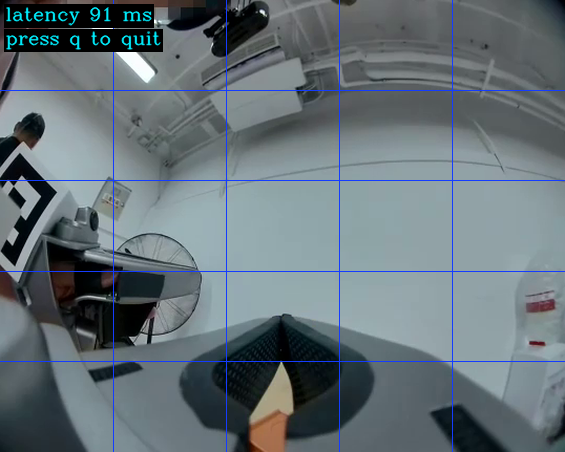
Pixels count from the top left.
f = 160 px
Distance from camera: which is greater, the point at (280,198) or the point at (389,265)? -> The point at (280,198)
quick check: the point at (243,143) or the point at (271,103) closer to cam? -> The point at (271,103)
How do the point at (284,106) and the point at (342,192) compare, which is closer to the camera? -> The point at (342,192)
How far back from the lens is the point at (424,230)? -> 27.7 in
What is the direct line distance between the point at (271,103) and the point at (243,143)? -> 26.1 in
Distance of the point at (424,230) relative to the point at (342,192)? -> 21.6 in
